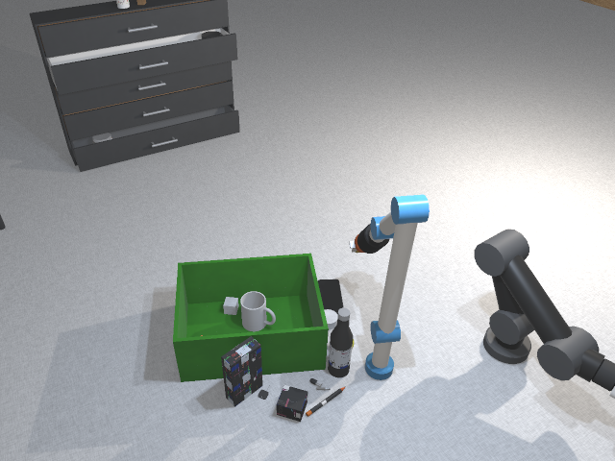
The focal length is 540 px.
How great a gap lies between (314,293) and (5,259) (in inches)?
43.69

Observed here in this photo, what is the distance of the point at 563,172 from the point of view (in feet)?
7.664

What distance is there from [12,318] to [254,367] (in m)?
0.810

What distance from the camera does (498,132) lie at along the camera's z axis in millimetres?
2604

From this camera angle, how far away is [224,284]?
164.5cm

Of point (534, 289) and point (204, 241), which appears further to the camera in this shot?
point (204, 241)

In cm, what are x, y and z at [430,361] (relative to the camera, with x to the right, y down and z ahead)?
(34.4, 37.0, 153.8)

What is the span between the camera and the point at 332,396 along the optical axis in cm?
142.5

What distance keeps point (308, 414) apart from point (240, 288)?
18.03 inches

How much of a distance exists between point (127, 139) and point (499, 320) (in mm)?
1638

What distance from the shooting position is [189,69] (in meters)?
2.306

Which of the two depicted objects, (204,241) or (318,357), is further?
(204,241)

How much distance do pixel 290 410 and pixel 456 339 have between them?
0.557 metres

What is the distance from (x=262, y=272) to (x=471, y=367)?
2.144ft

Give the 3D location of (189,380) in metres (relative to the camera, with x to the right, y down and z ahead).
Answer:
(-0.322, 0.411, 1.454)

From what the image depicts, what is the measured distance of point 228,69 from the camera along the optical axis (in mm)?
2400

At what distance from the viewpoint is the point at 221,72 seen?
7.843ft

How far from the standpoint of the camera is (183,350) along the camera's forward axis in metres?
1.371

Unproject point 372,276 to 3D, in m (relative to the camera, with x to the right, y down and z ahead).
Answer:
(0.215, 0.152, 1.805)

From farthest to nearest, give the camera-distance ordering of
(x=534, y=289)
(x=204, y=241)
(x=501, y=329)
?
(x=204, y=241)
(x=501, y=329)
(x=534, y=289)

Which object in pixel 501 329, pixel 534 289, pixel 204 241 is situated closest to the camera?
pixel 534 289

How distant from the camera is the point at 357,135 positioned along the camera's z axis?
2.551 metres
